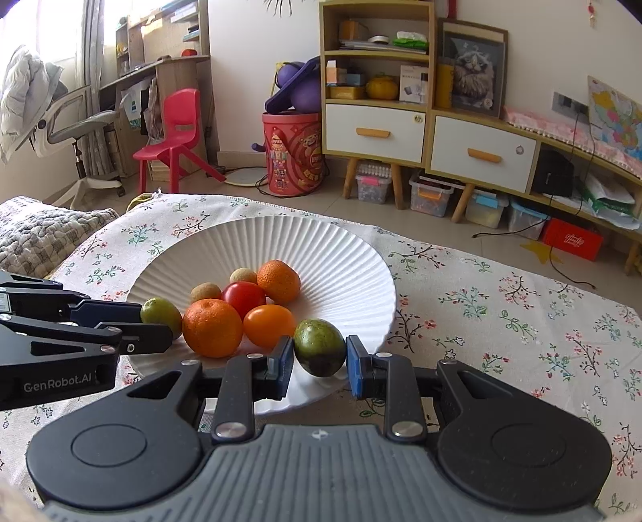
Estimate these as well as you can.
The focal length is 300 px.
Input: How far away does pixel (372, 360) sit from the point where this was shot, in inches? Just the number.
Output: 4.0
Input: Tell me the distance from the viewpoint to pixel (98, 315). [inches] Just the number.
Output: 5.7
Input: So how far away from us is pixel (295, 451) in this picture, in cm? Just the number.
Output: 5.0
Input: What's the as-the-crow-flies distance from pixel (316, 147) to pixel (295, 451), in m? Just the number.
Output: 1.210
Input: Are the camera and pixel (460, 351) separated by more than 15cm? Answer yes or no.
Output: Yes.
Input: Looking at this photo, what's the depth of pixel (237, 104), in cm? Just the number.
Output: 135.4
